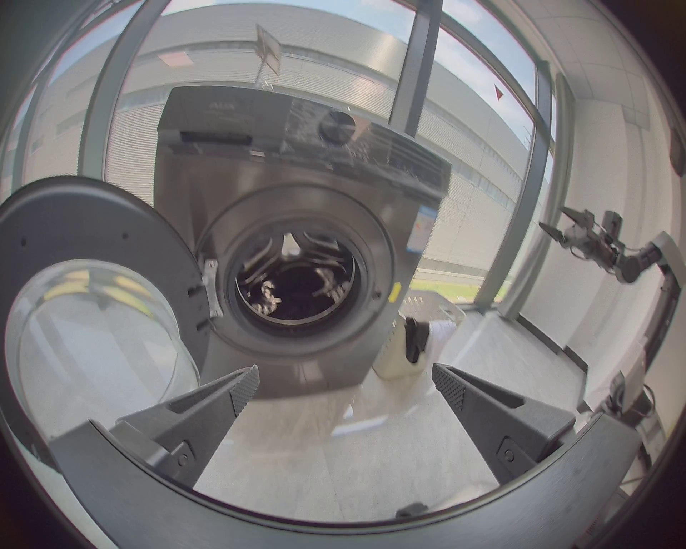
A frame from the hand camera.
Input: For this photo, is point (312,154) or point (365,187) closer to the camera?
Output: point (312,154)
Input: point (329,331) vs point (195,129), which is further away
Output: point (329,331)
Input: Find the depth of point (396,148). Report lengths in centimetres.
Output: roughly 29.8 cm
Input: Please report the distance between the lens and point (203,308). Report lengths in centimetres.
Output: roughly 29.0 cm
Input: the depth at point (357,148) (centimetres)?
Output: roughly 28.0 cm
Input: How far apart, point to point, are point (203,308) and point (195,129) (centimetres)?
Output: roughly 29.9 cm
